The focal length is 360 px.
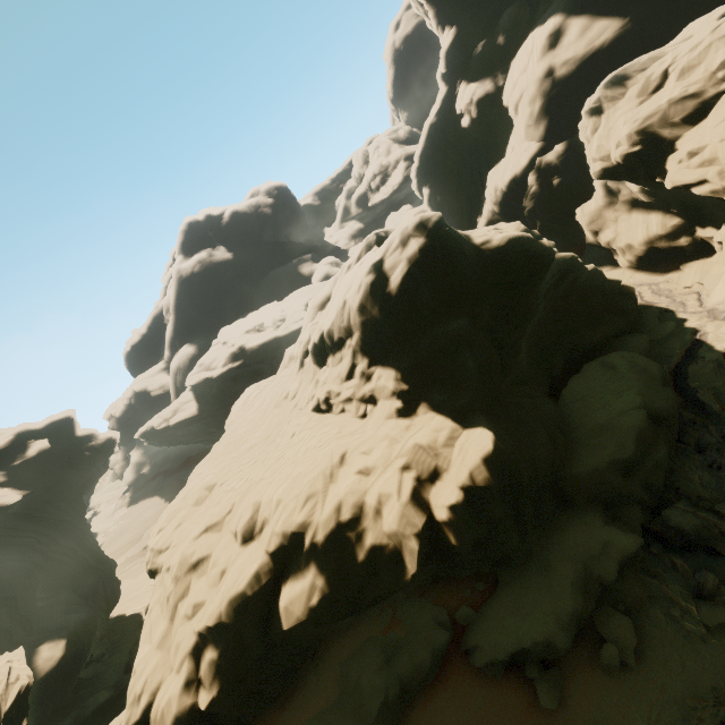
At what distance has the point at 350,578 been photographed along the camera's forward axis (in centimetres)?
982

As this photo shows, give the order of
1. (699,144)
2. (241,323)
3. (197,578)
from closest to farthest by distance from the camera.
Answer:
(197,578)
(699,144)
(241,323)

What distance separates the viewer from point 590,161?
792 inches

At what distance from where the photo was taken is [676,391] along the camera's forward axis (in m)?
13.9

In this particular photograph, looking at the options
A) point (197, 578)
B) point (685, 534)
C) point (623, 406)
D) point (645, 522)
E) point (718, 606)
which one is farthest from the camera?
point (197, 578)

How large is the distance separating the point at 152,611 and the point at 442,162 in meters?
44.9

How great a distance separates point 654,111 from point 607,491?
18.0 metres

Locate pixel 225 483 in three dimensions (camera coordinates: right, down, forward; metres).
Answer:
(-6.45, 5.70, 17.12)

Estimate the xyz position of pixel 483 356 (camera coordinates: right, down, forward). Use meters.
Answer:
(4.04, -0.21, 12.14)

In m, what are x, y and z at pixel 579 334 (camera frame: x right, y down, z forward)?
(10.48, -1.34, 17.52)

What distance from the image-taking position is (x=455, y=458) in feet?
33.1

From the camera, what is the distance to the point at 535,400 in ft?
44.8

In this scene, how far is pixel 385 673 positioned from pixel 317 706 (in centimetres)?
252

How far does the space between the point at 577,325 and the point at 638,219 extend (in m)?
11.0

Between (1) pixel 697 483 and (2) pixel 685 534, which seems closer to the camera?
(2) pixel 685 534

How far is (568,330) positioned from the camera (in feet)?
57.8

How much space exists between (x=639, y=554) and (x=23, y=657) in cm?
3153

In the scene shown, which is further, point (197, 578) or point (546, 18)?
point (546, 18)

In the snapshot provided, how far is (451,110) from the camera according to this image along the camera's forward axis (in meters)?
38.8

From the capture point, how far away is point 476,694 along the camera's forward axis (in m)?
9.15

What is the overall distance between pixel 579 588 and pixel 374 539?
5425mm

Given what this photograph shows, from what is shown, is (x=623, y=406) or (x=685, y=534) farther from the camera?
(x=623, y=406)

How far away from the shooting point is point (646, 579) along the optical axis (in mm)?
9352
